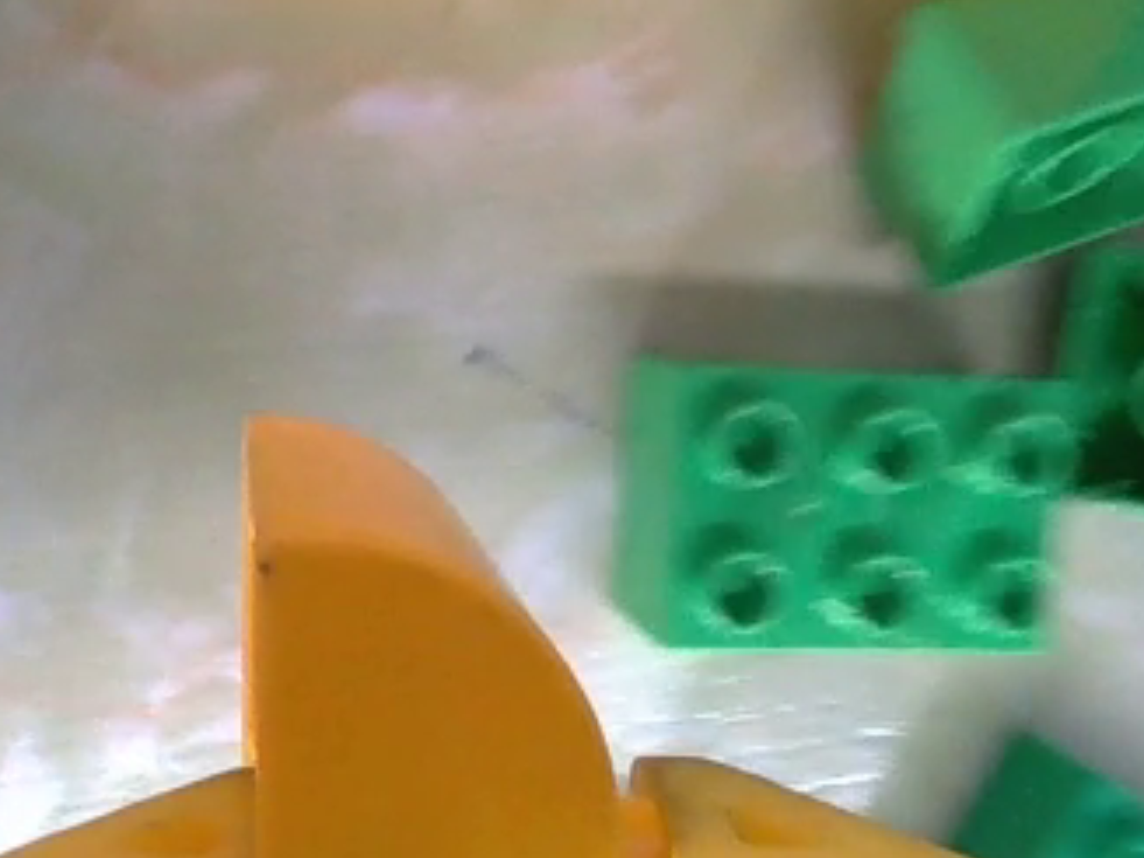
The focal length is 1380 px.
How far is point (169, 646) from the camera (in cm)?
16.1
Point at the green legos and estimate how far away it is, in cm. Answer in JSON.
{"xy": [844, 502], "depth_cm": 15.4}
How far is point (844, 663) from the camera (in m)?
0.176
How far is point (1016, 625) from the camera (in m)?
0.157
